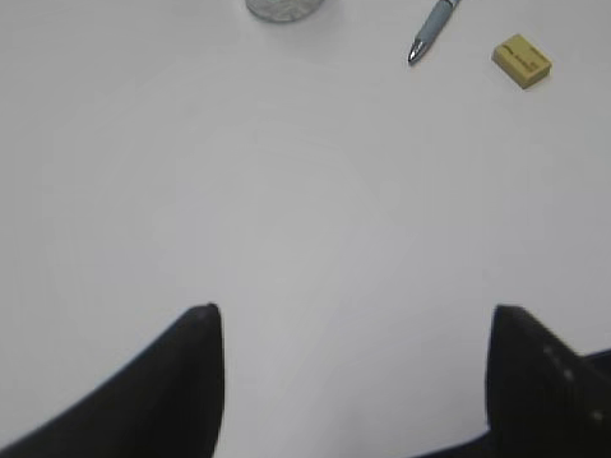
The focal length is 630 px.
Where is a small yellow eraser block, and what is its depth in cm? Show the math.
Pixel: (515, 55)
Opposite edges: (503, 42), (540, 79)
Apparent size = √((540 − 503)² + (79 − 42)²) = 52 px
True size ≈ 3.4 cm
Depth = focal length × true size ÷ apparent size = 630 × 3.4 ÷ 52 = 41.2 cm
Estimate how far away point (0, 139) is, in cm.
40.3
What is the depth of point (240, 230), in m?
0.364
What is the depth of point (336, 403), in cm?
31.5
